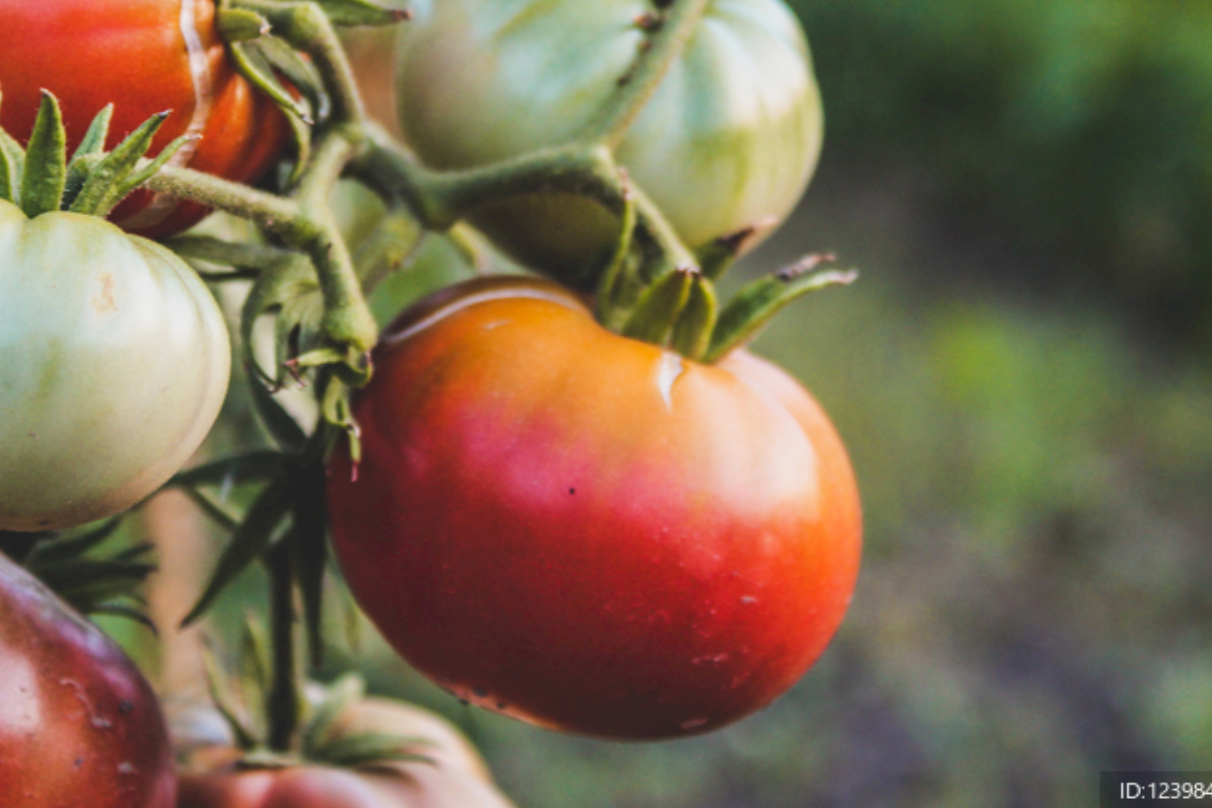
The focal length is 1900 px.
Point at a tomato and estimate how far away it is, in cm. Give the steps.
Pixel: (592, 515)
Edge pixels: (354, 420), (841, 609)
Apparent size = √((841 - 354)² + (609 - 420)²) = 522 px
Real size ≈ 8.8 cm
Depth = focal length · real size / apparent size = 1900 · 8.8 / 522 = 32.0 cm
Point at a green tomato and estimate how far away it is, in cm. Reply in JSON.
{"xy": [6, 360], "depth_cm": 26.6}
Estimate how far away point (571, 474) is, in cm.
31.6
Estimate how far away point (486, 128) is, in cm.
35.8
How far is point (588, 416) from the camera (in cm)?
31.9
